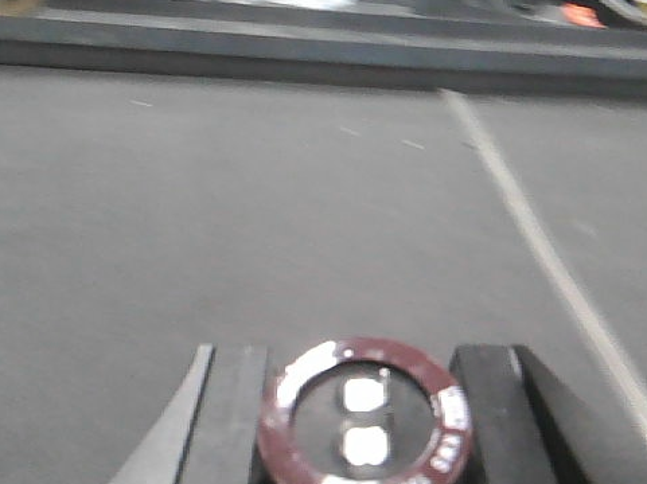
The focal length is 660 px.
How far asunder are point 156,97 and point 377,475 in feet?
3.084

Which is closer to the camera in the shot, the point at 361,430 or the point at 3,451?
the point at 361,430

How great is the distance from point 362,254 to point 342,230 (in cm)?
4.7

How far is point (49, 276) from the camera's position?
2.102 ft

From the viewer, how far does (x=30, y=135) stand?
2.774 ft

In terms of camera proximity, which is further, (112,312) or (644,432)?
(112,312)

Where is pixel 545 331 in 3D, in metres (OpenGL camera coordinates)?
(0.215, -0.087, -0.640)

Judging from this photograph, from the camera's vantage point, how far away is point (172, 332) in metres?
0.597

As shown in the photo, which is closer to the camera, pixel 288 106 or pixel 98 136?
pixel 98 136

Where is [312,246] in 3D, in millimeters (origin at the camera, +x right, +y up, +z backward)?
(-12, -5, -715)

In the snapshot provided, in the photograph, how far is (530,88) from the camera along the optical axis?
44.84 inches

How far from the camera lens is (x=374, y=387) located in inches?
3.94

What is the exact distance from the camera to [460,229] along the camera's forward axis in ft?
2.518

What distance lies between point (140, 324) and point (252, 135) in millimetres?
378

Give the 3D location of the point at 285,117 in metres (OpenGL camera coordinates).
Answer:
(-0.055, 0.179, -0.953)

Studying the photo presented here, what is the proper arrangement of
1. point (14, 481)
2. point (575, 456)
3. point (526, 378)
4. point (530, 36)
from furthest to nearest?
point (530, 36), point (14, 481), point (526, 378), point (575, 456)

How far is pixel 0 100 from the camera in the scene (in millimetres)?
913

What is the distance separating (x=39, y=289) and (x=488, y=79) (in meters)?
0.802

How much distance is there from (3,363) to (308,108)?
57.3cm

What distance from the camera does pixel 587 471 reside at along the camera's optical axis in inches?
3.16

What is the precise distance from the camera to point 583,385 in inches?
23.04

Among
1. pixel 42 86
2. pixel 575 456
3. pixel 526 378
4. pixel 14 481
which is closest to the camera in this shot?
pixel 575 456

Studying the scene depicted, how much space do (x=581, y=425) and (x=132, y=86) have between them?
0.982m
